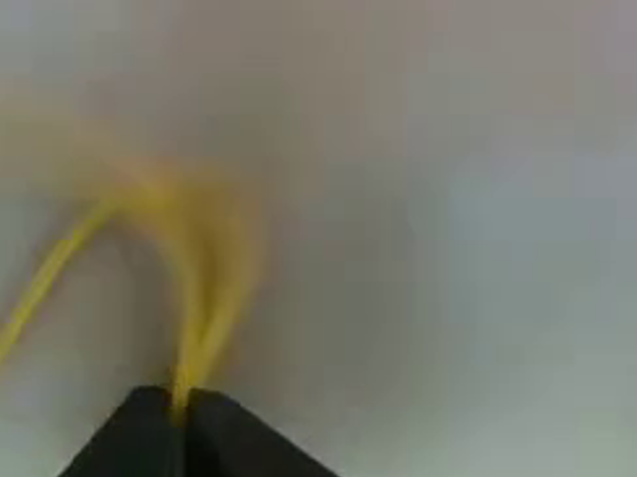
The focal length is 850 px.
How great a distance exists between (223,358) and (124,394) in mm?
13

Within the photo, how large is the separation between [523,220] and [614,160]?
1.1cm

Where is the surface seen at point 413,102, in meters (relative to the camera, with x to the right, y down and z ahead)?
(0.010, -0.015, 0.100)

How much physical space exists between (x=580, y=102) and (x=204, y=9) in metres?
0.042

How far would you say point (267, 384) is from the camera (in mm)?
105

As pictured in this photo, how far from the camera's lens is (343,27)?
9.8cm

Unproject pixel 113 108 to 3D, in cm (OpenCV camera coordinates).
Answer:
(-2.4, -1.5, 9.6)

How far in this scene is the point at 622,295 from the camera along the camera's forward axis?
0.353ft

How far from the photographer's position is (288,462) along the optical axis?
8.3cm

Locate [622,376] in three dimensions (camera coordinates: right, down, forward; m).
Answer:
(0.034, 0.016, 0.109)

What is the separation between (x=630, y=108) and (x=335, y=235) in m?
0.034

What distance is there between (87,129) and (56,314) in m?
0.023

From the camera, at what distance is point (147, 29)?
0.312 ft

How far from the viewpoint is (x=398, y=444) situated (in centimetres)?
10.8

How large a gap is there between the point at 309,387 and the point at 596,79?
0.152 feet

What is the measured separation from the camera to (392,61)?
99 millimetres

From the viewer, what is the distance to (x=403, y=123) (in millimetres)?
101

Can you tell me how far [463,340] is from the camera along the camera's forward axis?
106 mm
